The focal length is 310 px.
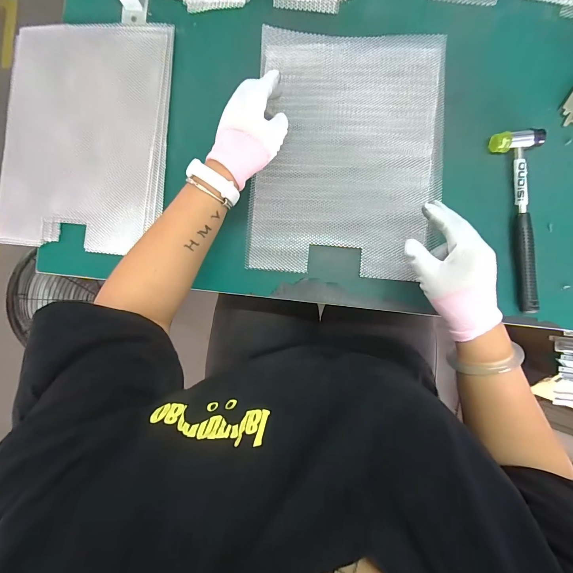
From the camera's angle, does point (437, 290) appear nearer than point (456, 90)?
Yes

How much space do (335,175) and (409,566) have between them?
16.39 inches

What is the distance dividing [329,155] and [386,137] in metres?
0.079

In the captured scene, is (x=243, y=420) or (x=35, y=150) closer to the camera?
(x=243, y=420)

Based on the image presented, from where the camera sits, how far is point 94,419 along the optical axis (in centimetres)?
22.2

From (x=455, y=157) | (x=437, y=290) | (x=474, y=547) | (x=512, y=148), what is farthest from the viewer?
(x=455, y=157)

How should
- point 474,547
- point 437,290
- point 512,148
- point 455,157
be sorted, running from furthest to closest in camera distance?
point 455,157 → point 512,148 → point 437,290 → point 474,547

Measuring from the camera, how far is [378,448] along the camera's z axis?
248 millimetres

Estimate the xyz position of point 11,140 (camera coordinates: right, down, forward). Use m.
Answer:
(-0.423, -0.224, 0.475)

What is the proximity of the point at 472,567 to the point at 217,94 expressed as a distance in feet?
1.947

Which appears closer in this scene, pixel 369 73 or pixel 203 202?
pixel 203 202

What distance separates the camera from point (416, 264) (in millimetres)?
370

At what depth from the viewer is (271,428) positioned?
24.4 cm

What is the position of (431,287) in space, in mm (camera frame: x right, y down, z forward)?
(166, 1, 355)

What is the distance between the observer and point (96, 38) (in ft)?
1.507

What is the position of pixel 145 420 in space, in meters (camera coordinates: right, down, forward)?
(-0.109, 0.104, 0.240)

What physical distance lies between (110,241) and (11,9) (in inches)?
62.28

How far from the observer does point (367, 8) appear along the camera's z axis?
1.502 ft

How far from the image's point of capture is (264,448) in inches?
9.04

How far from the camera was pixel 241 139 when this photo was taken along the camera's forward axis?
14.78 inches

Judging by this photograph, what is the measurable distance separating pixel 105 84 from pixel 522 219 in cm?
63.8

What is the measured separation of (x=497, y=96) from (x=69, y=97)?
628mm

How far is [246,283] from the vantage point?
1.497ft
